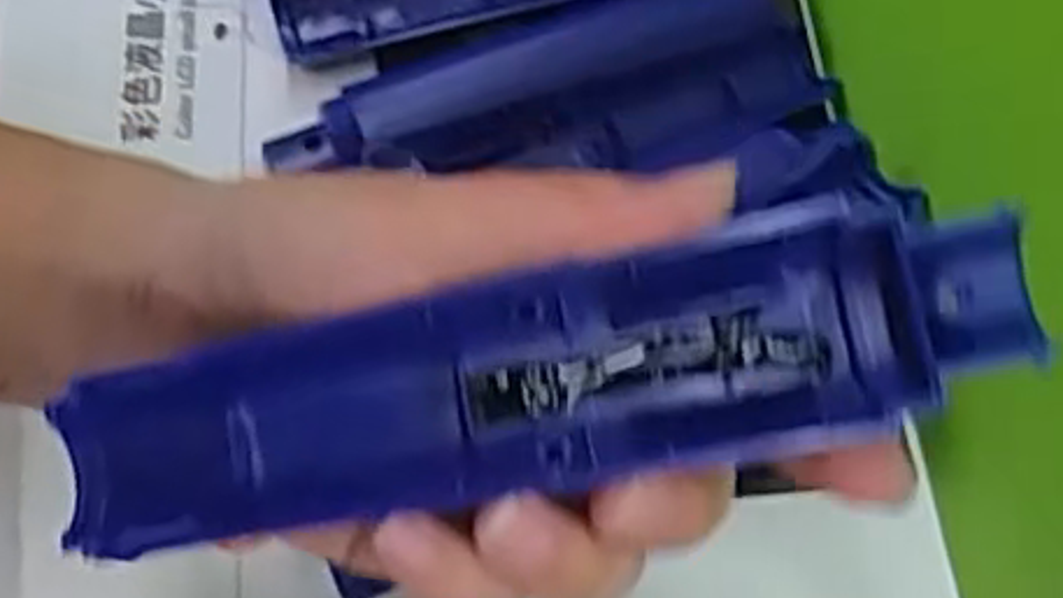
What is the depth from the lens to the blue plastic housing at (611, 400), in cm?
23.1
